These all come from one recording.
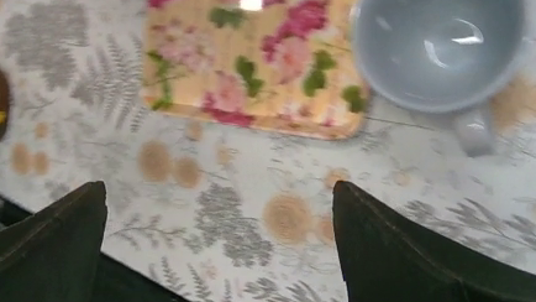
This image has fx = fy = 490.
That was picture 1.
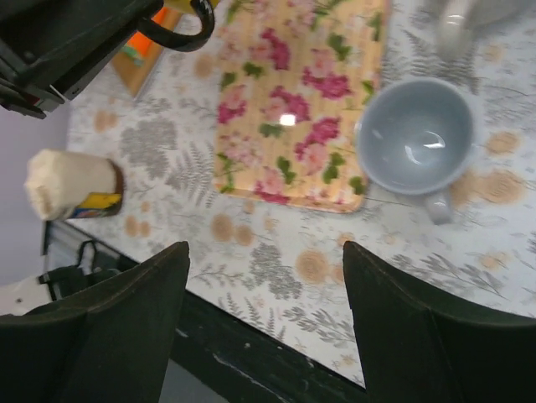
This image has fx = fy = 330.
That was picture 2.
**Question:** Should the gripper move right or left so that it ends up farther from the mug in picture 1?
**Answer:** Left.

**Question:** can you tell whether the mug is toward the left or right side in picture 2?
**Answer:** Right.

